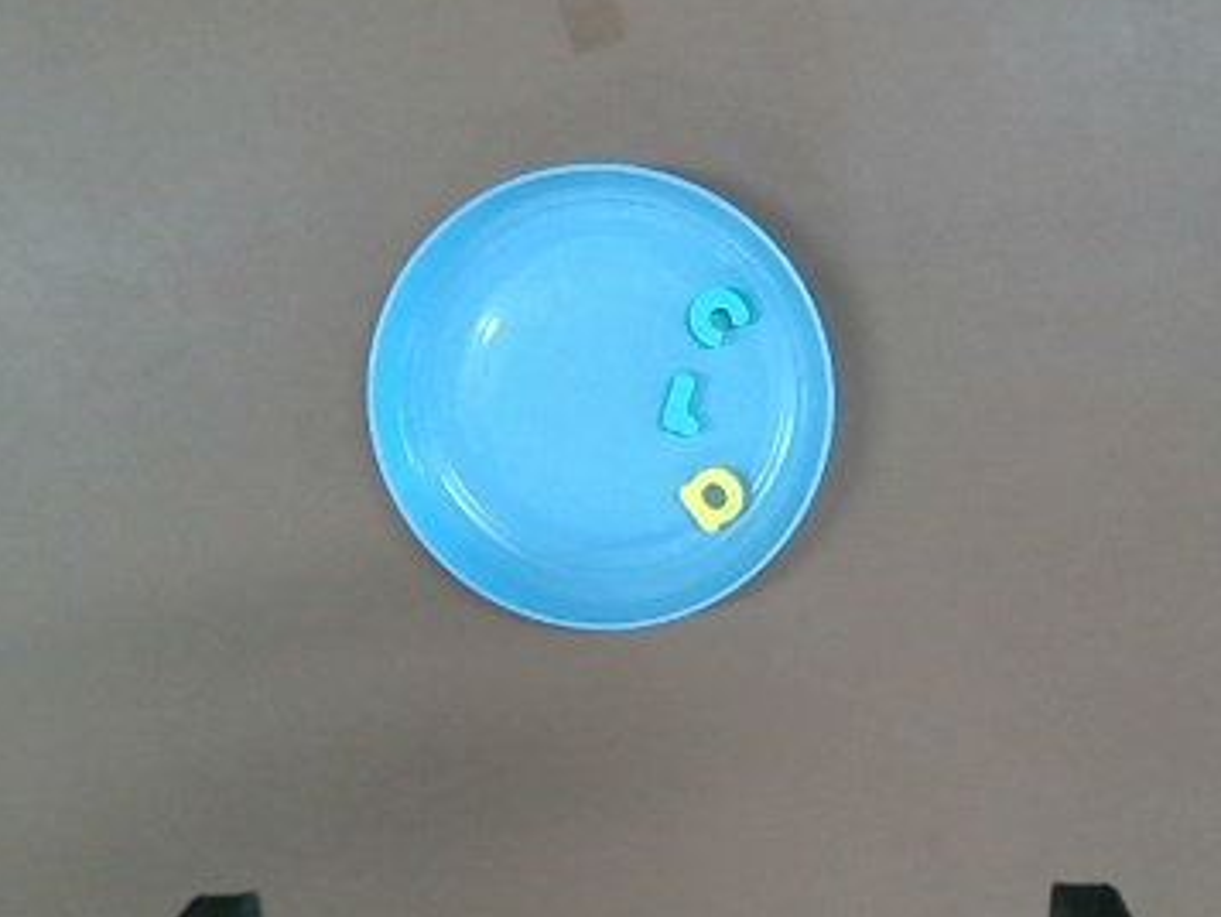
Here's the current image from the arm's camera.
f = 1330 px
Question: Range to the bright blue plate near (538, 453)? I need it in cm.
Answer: 57.8 cm

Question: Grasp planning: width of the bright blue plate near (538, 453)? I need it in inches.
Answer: 7.7 in

